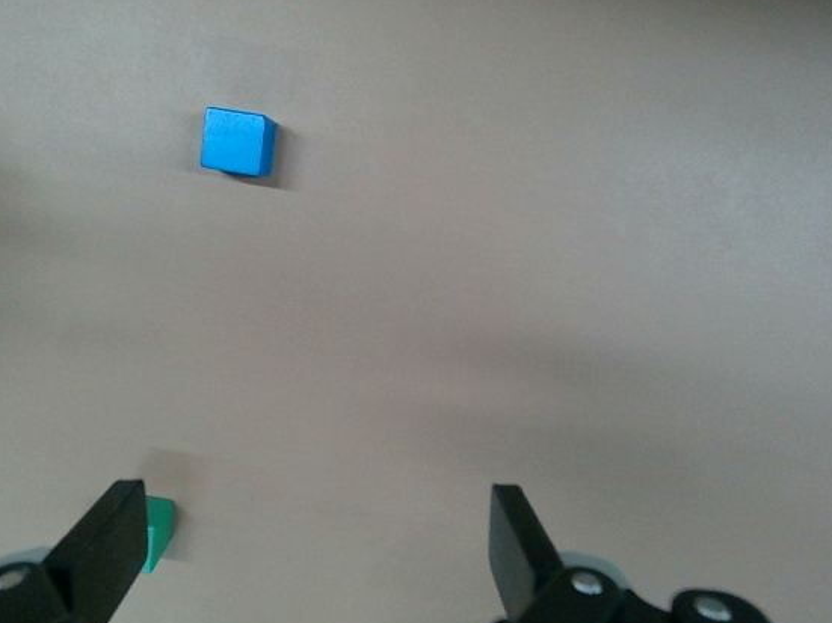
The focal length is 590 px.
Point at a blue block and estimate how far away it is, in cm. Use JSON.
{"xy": [240, 139], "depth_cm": 47.5}
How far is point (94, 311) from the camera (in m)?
0.55
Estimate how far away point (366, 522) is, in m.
0.58
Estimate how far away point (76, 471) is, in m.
0.58
